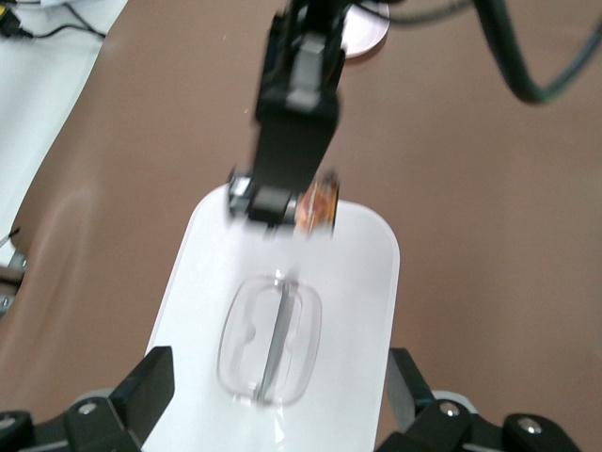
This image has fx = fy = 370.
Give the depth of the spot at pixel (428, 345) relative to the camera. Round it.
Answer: 51 centimetres.
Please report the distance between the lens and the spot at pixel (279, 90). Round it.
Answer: 20 centimetres.
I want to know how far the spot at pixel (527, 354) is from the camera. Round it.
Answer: 51 centimetres.
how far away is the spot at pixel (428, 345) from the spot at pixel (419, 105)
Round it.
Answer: 40 centimetres.
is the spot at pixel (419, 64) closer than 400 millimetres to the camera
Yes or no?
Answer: No.
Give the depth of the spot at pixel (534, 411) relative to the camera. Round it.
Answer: 49 centimetres.
